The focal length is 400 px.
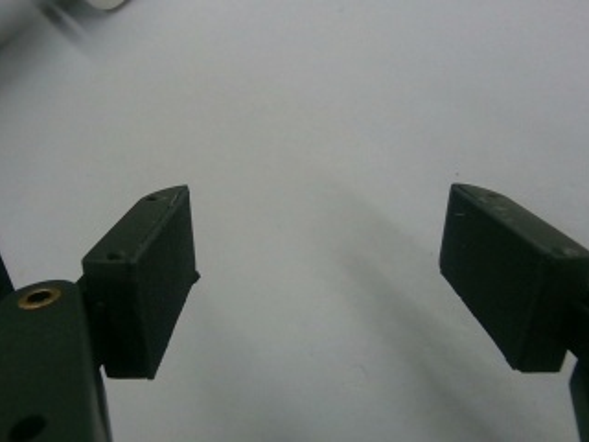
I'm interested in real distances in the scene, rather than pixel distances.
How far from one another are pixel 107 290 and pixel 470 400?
0.377 ft

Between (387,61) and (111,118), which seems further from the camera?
(111,118)

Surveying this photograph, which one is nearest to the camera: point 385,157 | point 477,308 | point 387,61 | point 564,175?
point 477,308

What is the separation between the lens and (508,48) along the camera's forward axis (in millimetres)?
190

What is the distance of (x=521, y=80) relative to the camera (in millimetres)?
179

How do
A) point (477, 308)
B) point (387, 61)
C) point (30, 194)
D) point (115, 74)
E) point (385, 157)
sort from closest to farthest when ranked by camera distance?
point (477, 308) → point (385, 157) → point (387, 61) → point (30, 194) → point (115, 74)

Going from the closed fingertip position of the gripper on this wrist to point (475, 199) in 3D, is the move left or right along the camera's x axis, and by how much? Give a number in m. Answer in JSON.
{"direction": "right", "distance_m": 0.034}

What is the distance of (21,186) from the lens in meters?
0.26

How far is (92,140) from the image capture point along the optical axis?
0.26 m

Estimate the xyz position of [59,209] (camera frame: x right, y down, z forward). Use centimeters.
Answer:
(-14.2, -0.7, 23.9)

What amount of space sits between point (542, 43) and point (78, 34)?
13.53 inches

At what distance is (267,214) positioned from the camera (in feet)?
0.62

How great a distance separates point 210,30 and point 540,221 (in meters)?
0.26

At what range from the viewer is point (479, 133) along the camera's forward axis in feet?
0.57

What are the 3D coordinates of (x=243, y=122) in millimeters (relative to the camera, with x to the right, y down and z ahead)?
(-28, -55, 223)

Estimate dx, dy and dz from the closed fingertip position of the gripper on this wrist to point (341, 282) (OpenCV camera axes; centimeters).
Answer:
(1.1, 1.8, 4.8)

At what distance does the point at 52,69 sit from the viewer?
12.71 inches

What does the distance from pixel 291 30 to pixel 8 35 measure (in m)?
0.31

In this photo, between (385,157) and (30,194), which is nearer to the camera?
(385,157)

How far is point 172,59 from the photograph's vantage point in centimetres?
27.5

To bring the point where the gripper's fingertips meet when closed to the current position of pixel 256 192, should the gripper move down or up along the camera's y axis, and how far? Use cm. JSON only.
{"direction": "up", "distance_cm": 2.0}

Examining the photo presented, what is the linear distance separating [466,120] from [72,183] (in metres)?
0.23

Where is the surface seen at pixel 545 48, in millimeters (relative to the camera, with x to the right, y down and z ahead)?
(115, -79, 183)

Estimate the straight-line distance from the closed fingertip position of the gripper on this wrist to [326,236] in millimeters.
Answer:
61

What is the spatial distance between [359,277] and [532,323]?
8.7 cm

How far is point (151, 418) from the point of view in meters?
0.16

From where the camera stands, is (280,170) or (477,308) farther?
(280,170)
